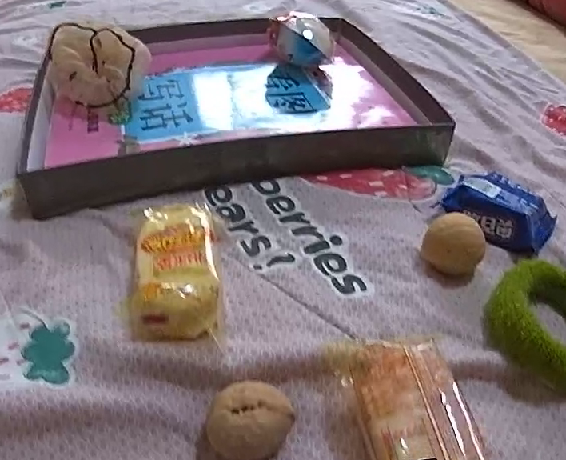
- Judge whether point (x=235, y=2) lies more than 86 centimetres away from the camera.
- no
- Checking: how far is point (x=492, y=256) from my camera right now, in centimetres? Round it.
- 27 centimetres
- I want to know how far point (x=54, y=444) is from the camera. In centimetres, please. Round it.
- 17 centimetres
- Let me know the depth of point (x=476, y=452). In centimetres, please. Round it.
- 15 centimetres
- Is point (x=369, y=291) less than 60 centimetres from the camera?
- yes
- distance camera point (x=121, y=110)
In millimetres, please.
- 380 millimetres
